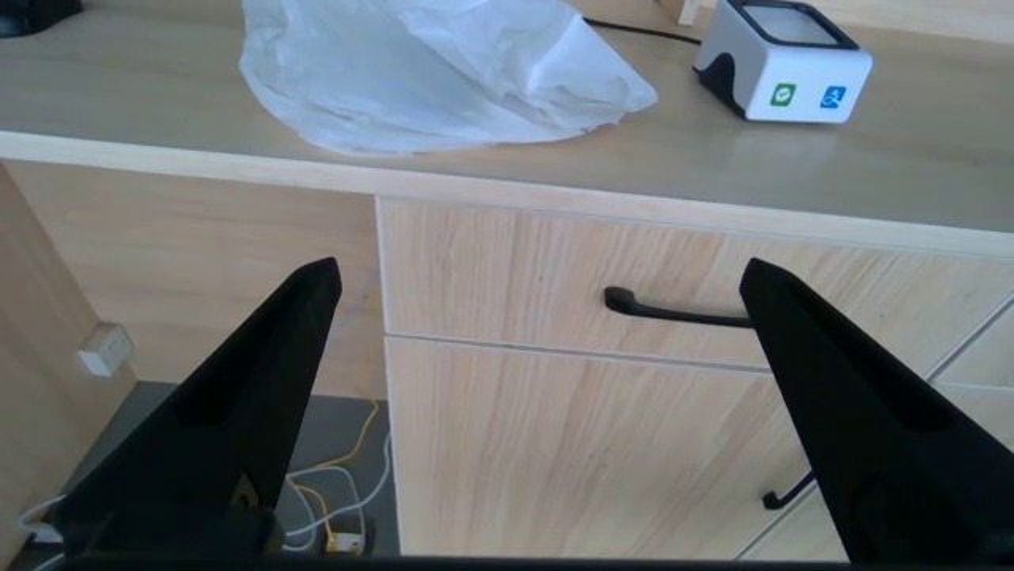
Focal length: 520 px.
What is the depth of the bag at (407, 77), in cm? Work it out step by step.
True size ~ 23.0 cm
Edge pixels: (244, 77), (642, 77)
Apparent size = 642 - 244 = 398 px
Depth = focal length * true size / apparent size = 520 * 23.0 / 398 = 30.1 cm
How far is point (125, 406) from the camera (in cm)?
120.3
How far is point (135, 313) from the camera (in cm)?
108.8
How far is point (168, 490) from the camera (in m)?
0.067
